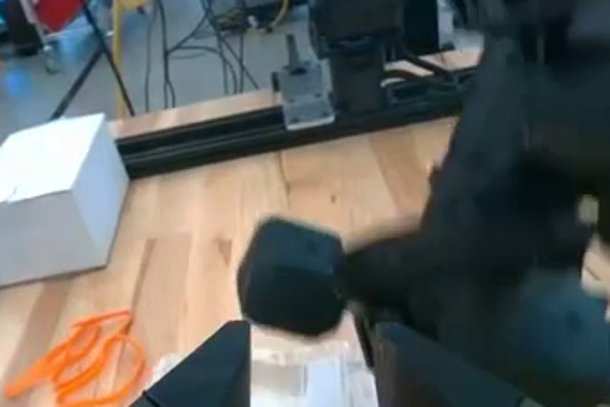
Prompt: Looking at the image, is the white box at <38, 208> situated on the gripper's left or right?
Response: left

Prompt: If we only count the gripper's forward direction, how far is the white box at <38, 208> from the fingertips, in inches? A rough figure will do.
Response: 14 in

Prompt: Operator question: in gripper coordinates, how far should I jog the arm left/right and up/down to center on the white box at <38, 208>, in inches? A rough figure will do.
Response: 8 in to the left; 3 in down

